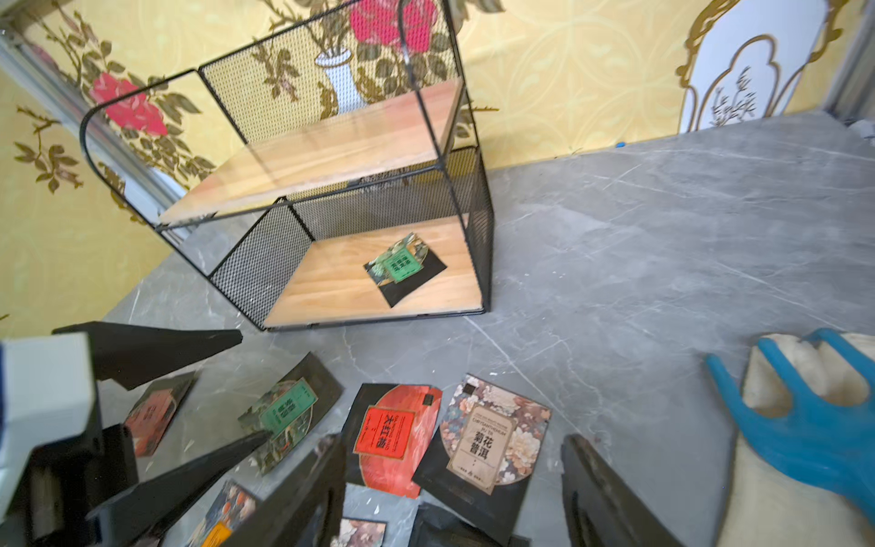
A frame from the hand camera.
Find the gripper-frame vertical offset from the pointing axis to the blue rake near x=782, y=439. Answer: Down 6.9 centimetres.
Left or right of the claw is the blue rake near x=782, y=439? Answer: Right.
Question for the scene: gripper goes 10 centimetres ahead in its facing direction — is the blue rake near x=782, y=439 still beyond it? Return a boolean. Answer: False
